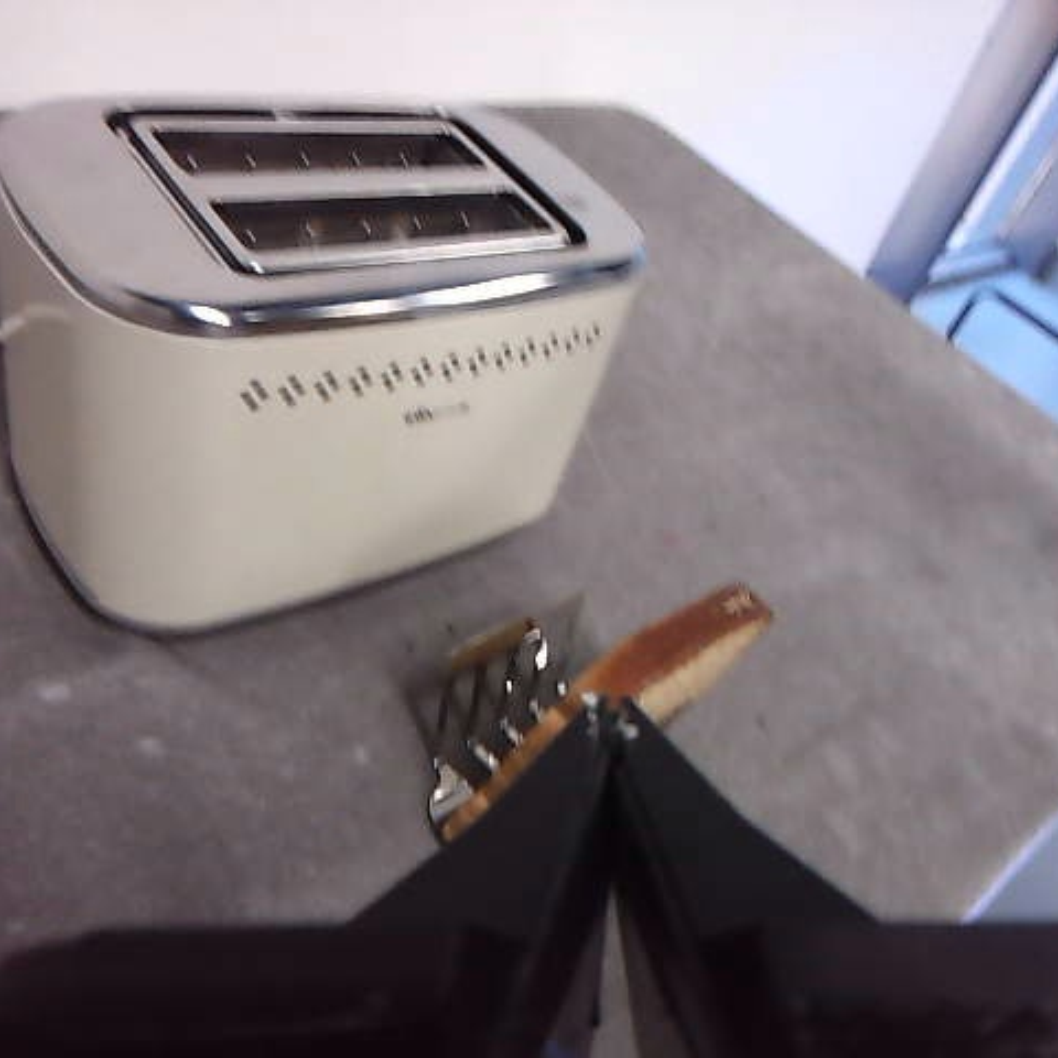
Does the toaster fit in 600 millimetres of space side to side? yep
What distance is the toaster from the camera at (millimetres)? about 347 millimetres
